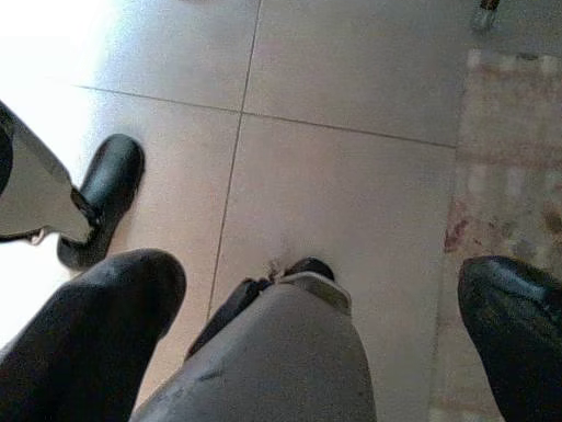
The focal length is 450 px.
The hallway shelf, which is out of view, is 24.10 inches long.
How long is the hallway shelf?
The hallway shelf is 24.10 inches long.

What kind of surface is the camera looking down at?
It is looking down at a light-coloured tiled floor.

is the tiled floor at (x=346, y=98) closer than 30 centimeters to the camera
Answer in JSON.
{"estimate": false}

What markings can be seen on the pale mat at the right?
Faded reddish and brownish blotches and bands

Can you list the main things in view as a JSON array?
["tiled floor", "patterned mat", "dark rounded gripper parts", "grey device part", "black rounded object on the left"]

